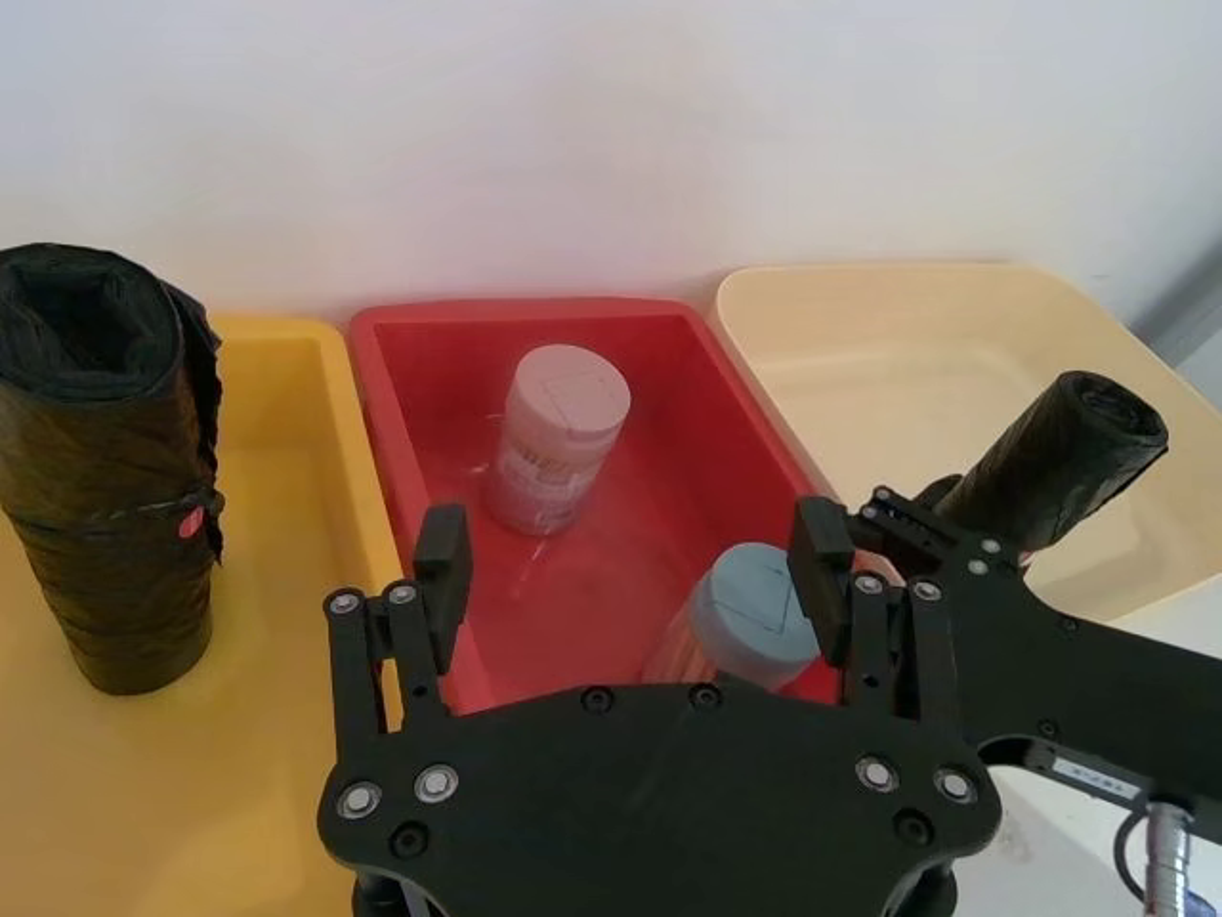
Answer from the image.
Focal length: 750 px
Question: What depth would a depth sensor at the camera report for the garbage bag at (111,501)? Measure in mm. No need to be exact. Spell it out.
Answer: One hundred eighty-three millimetres

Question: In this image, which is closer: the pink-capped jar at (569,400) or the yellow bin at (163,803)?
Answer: The yellow bin

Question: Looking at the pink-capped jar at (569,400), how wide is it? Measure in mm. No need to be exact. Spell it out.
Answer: Forty-six millimetres

